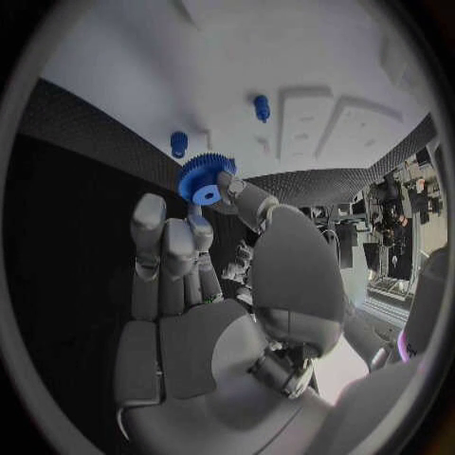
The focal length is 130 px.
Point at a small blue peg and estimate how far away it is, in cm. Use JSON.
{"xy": [177, 144], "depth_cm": 13.4}
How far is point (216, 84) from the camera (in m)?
0.084
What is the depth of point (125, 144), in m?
0.136
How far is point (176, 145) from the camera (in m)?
0.134
